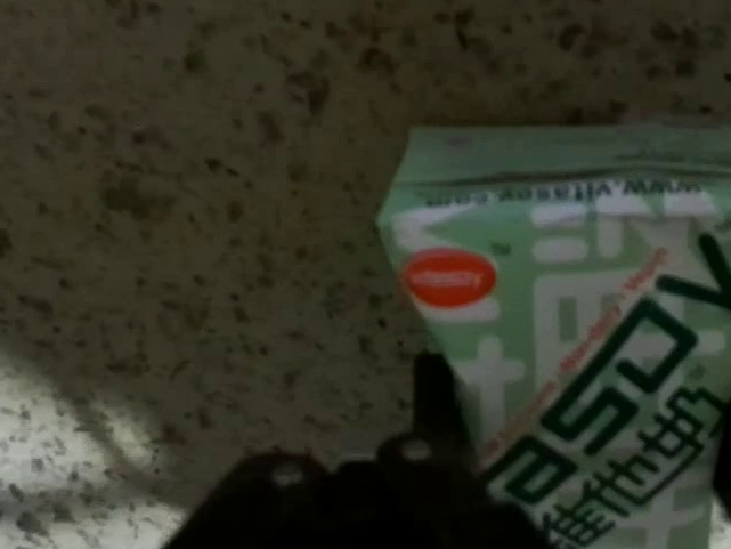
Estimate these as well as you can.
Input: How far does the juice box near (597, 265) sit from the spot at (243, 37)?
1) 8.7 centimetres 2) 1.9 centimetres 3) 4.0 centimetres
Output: 1
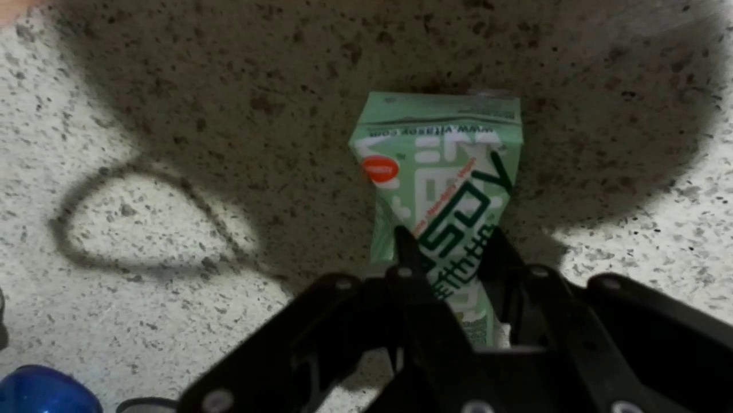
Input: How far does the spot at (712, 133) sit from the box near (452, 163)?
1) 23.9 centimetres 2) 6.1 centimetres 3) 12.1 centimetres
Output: 3
